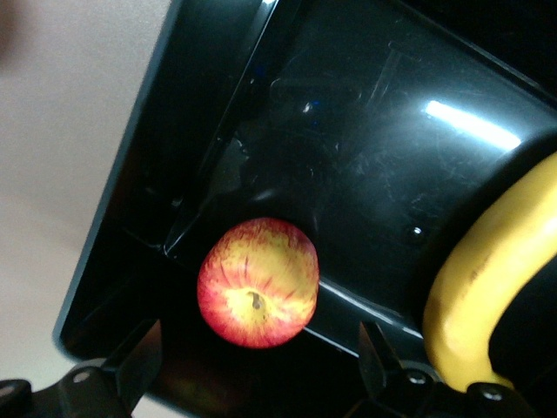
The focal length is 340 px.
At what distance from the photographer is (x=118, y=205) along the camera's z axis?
0.146 m

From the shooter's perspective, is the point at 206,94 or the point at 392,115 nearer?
the point at 206,94

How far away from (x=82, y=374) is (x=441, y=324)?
19.6 centimetres

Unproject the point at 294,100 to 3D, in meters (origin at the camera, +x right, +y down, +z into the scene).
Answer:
(0.008, -0.070, 0.210)

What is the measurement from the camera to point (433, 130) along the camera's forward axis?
0.206 meters

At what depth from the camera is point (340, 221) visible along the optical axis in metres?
0.233

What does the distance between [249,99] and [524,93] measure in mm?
162

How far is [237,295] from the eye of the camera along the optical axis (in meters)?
0.184

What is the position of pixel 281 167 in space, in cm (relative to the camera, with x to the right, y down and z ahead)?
(0.0, -3.0, 22.5)

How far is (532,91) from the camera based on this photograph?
19.3 cm

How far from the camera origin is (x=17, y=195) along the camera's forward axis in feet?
0.844

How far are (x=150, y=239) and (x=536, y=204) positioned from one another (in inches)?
9.13

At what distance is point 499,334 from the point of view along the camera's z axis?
0.818ft

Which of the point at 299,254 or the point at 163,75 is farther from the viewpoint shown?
the point at 299,254

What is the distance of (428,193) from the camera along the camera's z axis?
0.220 metres

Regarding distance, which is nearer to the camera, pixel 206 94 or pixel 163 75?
pixel 163 75

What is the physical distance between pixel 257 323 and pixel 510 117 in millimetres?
192

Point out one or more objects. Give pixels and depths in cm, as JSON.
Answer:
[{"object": "long curved yellow banana", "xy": [487, 287], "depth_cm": 19.5}, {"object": "shallow glossy black plastic tray", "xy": [149, 200], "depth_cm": 18.1}]
